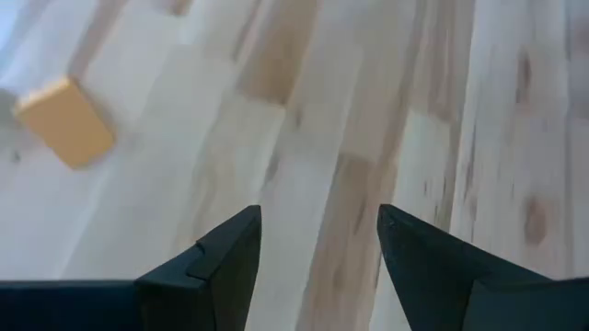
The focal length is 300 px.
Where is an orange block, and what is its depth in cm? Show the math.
Pixel: (56, 113)
Edges: (44, 140), (91, 105)
Apparent size = sqrt((91 - 44)**2 + (140 - 105)**2) = 59 px
Physical size ~ 3.1 cm
Distance = focal length * physical size / apparent size = 300 * 3.1 / 59 = 15.8 cm
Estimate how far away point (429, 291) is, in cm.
7.4
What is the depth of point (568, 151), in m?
0.233
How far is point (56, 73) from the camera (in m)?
0.190
